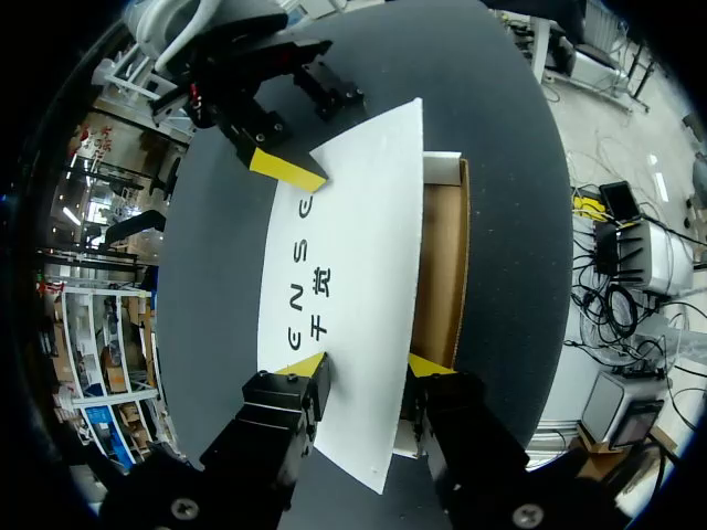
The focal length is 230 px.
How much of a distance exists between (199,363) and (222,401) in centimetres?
8.0

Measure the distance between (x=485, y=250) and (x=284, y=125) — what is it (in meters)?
0.153

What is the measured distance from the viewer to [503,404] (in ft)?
0.445

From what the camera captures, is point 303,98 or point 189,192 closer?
point 303,98

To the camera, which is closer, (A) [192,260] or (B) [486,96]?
(B) [486,96]

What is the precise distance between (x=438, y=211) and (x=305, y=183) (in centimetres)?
10.0

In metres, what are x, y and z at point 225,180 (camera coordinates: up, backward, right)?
(0.145, -0.297, -0.215)

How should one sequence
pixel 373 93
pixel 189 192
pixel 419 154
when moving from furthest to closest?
pixel 189 192, pixel 373 93, pixel 419 154

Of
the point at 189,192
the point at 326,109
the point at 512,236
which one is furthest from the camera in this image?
the point at 189,192

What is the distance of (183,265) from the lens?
1.101 ft

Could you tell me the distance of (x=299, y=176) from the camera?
0.111 meters

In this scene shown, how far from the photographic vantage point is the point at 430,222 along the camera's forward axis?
0.553ft

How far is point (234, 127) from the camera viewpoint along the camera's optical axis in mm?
86

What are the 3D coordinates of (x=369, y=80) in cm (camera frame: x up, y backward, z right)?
(23.3, -20.9, 0.7)

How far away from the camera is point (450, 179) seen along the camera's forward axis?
151 millimetres

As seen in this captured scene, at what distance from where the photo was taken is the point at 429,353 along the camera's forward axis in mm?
159

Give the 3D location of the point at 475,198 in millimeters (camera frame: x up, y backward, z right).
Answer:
(58, -159, 87)

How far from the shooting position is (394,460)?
0.538 feet

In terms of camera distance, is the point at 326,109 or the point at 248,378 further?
the point at 248,378

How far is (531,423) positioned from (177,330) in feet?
1.809

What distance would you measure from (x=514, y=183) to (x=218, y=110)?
207mm

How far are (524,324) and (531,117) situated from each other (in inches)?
7.34

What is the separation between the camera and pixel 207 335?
0.938 feet
